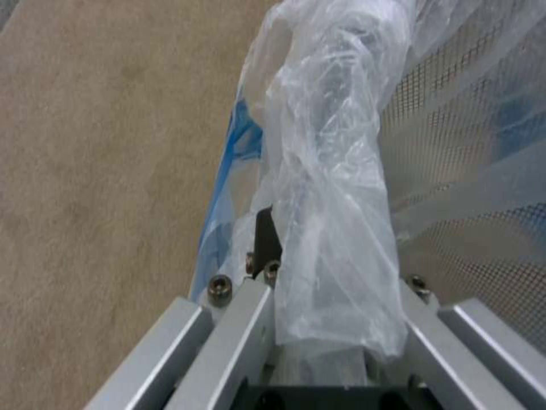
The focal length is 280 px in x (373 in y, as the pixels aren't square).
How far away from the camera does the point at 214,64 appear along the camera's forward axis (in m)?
0.574

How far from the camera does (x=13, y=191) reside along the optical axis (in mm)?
473

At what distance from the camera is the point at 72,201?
1.562ft

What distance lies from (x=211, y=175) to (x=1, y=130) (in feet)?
1.279

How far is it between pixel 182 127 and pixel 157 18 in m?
0.216

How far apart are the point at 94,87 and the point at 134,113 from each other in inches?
3.71

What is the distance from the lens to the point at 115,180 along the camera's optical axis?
492 millimetres

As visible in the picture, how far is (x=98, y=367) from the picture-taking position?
0.417m

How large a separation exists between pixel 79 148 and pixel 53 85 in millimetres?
126

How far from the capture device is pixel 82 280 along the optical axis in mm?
446

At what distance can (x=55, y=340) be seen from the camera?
1.380 feet

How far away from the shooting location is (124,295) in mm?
445

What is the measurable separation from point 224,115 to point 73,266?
1.072ft

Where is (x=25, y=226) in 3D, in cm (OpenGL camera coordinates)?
(-41.8, -2.5, -46.0)

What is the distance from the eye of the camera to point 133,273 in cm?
45.5

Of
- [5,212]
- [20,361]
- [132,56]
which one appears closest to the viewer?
[20,361]

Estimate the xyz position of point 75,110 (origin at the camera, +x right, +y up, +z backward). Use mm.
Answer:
(-377, 137, -521)

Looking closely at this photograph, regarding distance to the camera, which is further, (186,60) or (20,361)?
(186,60)

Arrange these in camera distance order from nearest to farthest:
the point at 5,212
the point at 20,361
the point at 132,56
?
the point at 20,361 → the point at 5,212 → the point at 132,56

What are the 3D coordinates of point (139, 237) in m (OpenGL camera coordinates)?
(-0.228, -0.040, -0.471)

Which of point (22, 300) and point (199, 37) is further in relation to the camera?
point (199, 37)

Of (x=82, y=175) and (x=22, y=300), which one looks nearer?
(x=22, y=300)

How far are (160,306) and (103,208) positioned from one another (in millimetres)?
166
